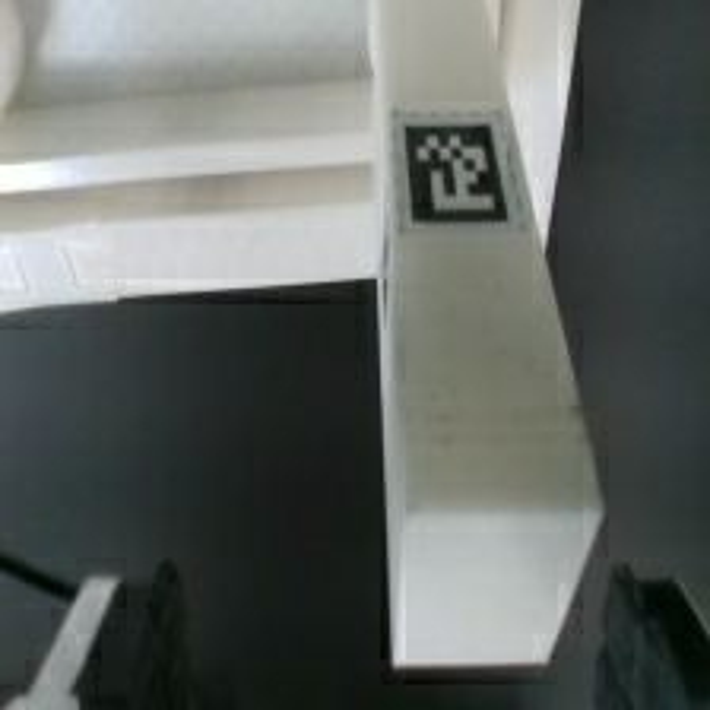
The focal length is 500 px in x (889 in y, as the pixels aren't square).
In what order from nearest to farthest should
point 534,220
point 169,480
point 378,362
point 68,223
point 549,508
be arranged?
point 549,508, point 534,220, point 68,223, point 378,362, point 169,480

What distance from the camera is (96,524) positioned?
0.991 feet

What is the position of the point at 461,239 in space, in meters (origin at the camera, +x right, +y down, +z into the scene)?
(0.020, -0.012, 0.100)

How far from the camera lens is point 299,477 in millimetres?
289

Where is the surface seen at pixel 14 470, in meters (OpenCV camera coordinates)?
(-0.196, 0.039, 0.284)

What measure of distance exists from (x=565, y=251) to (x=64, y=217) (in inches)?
8.35

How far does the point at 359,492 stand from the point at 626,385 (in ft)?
0.485

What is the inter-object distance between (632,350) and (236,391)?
0.204m

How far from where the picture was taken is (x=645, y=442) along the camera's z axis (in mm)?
281

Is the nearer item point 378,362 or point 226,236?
point 226,236

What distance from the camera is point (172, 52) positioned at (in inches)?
7.63

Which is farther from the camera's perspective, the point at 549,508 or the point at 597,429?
the point at 597,429

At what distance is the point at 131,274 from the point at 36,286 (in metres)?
0.039

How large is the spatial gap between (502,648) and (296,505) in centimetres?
21.8

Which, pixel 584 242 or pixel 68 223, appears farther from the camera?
pixel 584 242

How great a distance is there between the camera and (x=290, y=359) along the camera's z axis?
0.837 feet

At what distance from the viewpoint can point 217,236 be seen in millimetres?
193

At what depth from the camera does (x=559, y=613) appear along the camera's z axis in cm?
8.6

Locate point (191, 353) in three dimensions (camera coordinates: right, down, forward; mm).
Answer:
(-85, 1, 253)

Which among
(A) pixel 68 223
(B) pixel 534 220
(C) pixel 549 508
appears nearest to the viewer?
(C) pixel 549 508

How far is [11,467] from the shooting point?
11.13 inches

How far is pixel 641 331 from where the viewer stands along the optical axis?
0.822 ft
